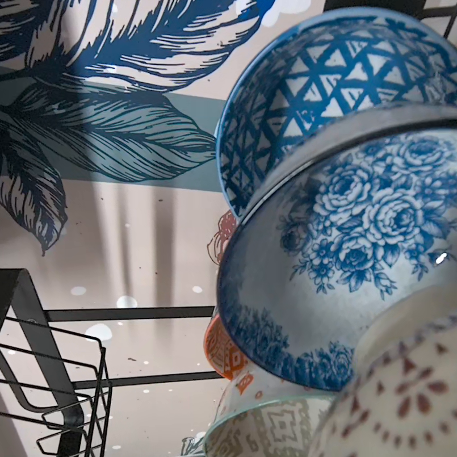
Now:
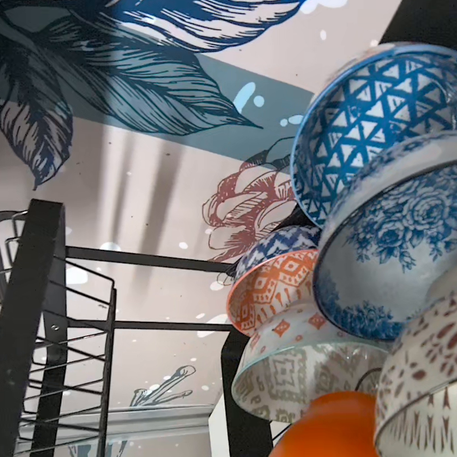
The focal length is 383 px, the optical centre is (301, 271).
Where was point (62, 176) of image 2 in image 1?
[65, 239]
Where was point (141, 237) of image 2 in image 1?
[153, 286]
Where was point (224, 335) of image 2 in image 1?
hidden
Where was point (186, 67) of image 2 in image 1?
[158, 109]
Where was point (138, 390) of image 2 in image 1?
[186, 439]
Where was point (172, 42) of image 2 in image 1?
[138, 87]
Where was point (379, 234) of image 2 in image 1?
[341, 257]
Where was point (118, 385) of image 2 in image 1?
[164, 435]
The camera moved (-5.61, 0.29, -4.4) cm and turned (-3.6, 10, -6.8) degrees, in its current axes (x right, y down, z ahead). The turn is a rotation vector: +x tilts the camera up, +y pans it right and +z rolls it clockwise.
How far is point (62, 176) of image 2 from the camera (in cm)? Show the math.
Match in image 1: (65, 239)
Lens distortion: small, but non-square pixels can throw off triangulation
Estimated depth ≈ 37.4 cm
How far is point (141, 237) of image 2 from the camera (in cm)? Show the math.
Match in image 1: (153, 286)
Lens distortion: small
Corrected for the turn = (153, 286) rotated by (3.6, -10, 6.8) degrees = (70, 239)
Parallax in x = 70 − 141 = -71 px
Pixels from centre = 70 − 301 = -231 px
Depth = (focal length × move right − pixels from centre × move ahead) / parallax = (383 × (-5.61) − (-231) × (-4.4)) / (-71) = (-2148.63 − 1016.4) / (-71) = -3165.03 / (-71) = 44.6 cm
